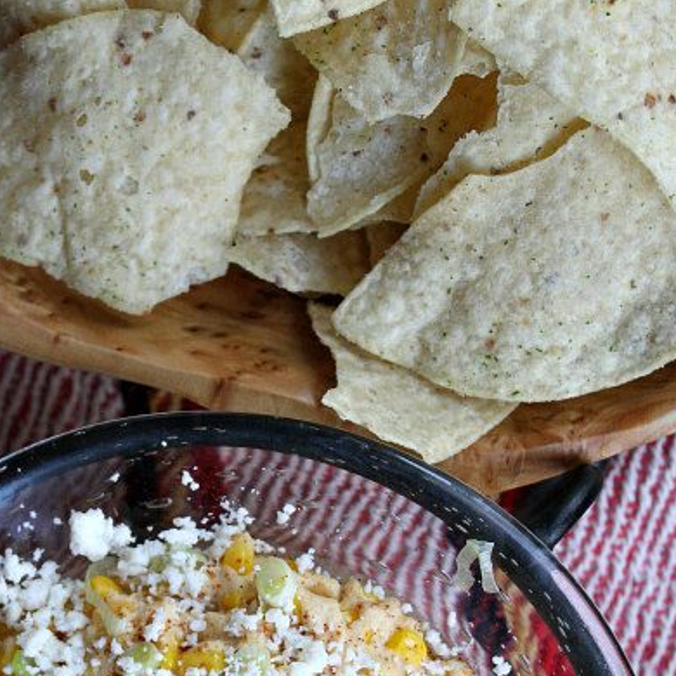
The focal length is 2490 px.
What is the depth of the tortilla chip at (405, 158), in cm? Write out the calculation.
Endpoints: (307, 118), (493, 118)
Real span ≈ 3.9 cm
Span in pixels = 493 - 307 = 186 px
Distance from the camera = focal length · real span / span in pixels = 2490 · 3.9 / 186 = 52.2 cm
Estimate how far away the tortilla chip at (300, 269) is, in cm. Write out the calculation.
Endpoints: (231, 262), (368, 258)
Real span ≈ 2.9 cm
Span in pixels = √((368 - 231)² + (262 - 258)²) = 137 px
Distance from the camera = focal length · real span / span in pixels = 2490 · 2.9 / 137 = 52.7 cm
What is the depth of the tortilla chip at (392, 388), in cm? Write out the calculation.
Endpoints: (308, 304), (512, 412)
Real span ≈ 4.8 cm
Span in pixels = √((512 - 308)² + (412 - 304)²) = 231 px
Distance from the camera = focal length · real span / span in pixels = 2490 · 4.8 / 231 = 51.7 cm
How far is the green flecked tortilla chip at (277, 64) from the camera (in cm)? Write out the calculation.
Endpoints: (251, 29), (309, 109)
Real span ≈ 2.1 cm
Span in pixels = √((309 - 251)² + (109 - 29)²) = 99 px
Distance from the camera = focal length · real span / span in pixels = 2490 · 2.1 / 99 = 52.8 cm
